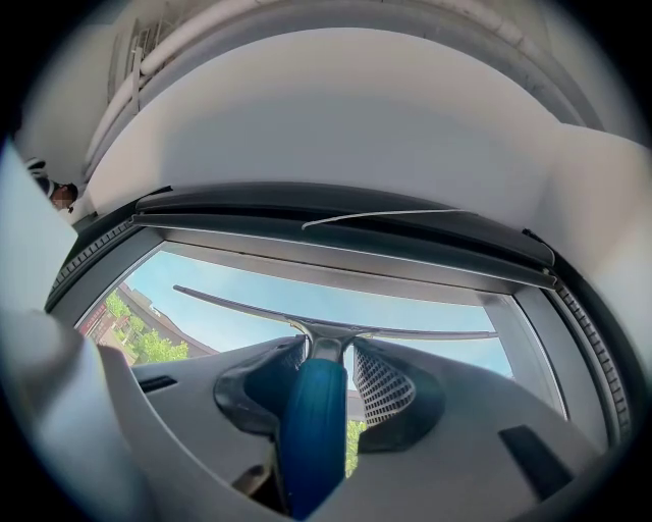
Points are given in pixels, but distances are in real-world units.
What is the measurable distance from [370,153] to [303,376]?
0.273m

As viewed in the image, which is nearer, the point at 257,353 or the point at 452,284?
the point at 257,353

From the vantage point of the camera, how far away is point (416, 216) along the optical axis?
13.6 cm

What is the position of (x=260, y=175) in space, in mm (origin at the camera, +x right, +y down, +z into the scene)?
(-125, -155, 241)

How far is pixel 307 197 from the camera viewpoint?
0.156m

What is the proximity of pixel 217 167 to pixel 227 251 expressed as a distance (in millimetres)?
176

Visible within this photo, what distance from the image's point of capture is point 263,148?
211 mm

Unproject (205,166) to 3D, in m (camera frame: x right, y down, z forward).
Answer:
(-0.258, -0.198, 0.236)

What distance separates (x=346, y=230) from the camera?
13.3 cm

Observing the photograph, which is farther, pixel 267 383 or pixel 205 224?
pixel 205 224

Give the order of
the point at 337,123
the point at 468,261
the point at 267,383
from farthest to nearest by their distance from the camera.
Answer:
the point at 337,123, the point at 468,261, the point at 267,383

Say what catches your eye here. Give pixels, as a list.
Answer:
- squeegee (336,327)

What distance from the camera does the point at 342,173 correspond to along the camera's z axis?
223 mm

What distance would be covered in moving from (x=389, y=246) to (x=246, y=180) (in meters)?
0.280

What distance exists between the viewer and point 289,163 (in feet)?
0.735

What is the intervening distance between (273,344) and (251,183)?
28.3 cm

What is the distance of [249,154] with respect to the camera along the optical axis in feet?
0.719

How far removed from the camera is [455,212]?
0.144 metres
